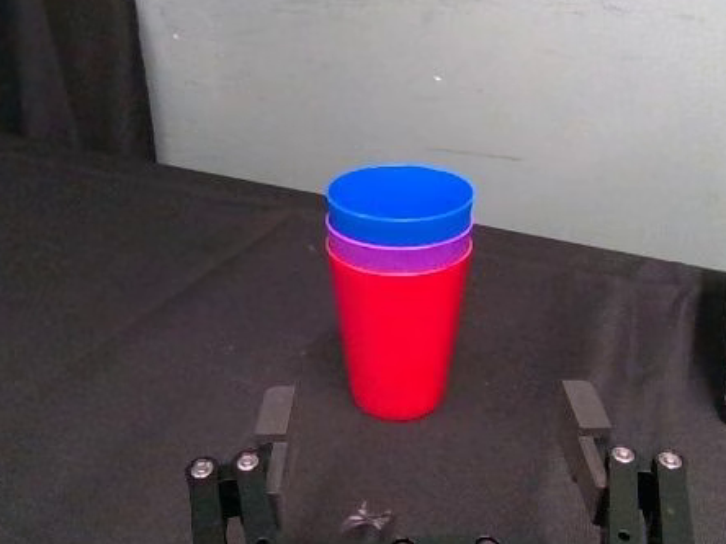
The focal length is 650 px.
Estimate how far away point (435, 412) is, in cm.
30.1
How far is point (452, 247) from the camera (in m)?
0.26
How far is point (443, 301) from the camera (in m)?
0.27
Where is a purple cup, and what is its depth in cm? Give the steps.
Position in the image: (378, 258)
Opposite edges: (329, 244), (466, 252)
Apparent span = sqrt((466 - 329)**2 + (252 - 244)**2) = 137 px
Real span ~ 5.7 cm
Depth = focal length * real span / apparent span = 650 * 5.7 / 137 = 27.0 cm
